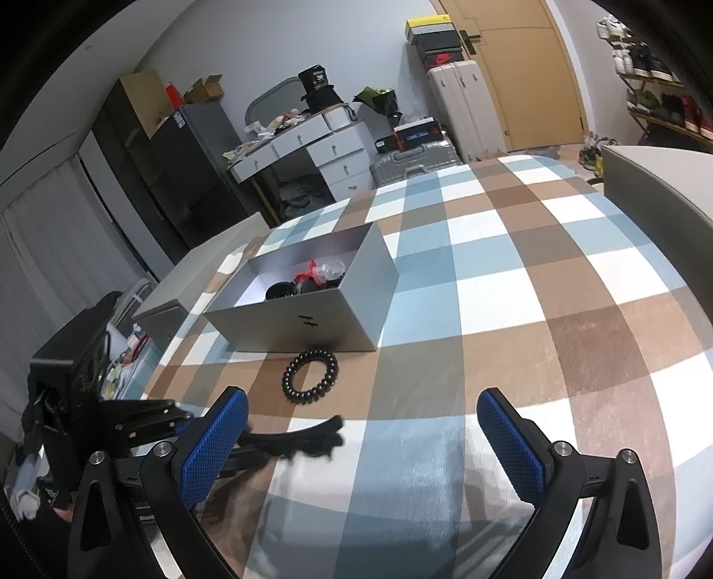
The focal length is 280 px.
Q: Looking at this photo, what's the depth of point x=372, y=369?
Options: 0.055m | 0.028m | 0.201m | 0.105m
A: 0.201m
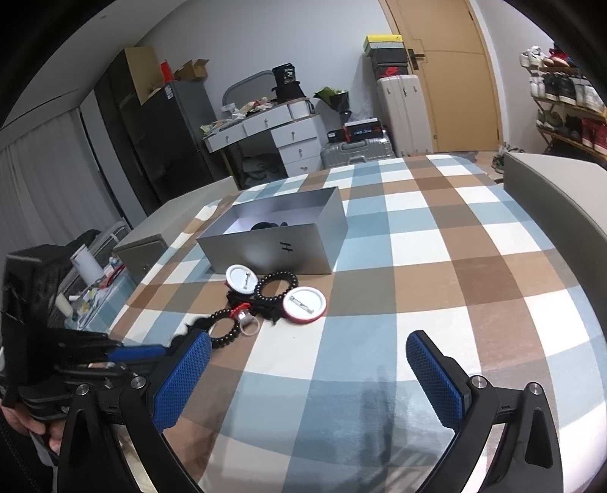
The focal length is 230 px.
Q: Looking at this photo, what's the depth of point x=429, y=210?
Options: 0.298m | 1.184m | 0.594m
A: 0.298m
